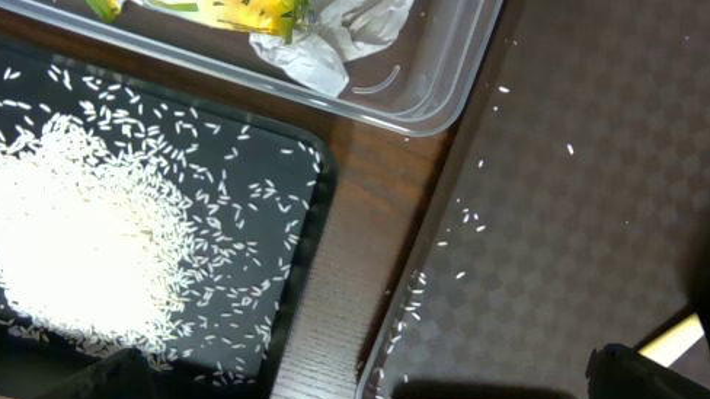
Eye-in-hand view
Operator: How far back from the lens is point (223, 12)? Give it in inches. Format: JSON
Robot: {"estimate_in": 9.5}
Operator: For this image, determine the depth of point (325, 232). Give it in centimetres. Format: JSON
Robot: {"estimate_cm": 29.6}
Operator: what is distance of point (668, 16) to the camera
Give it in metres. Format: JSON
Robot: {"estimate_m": 0.284}
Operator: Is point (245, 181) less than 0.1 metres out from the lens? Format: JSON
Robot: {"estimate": false}
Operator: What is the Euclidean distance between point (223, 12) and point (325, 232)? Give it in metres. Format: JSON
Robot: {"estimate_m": 0.136}
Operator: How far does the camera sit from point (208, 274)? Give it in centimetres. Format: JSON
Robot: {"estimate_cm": 29.3}
